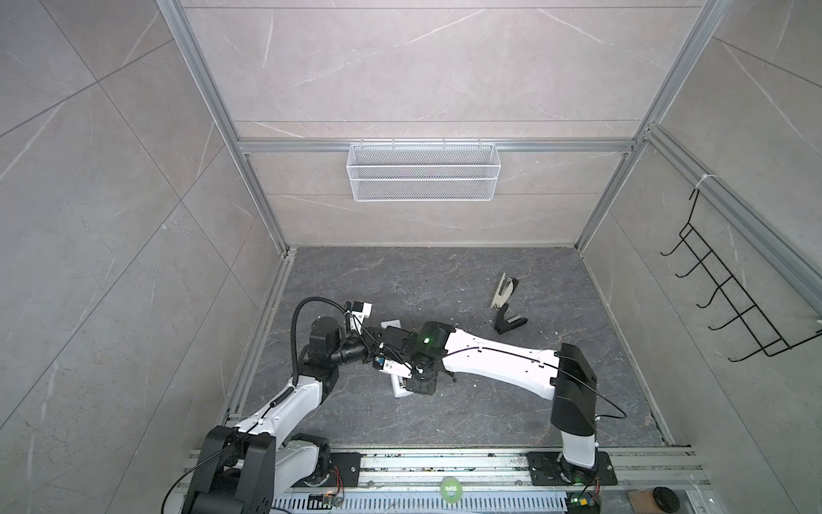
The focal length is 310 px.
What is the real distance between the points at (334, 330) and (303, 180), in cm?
60.7
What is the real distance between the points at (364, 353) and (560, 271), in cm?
80.0
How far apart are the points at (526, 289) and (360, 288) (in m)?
0.588
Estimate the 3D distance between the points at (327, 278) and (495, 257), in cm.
63.8
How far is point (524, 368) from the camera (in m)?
0.480
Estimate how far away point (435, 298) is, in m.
1.069
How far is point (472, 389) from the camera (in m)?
0.880
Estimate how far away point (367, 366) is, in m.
0.922
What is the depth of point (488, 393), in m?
0.871
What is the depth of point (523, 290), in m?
1.106
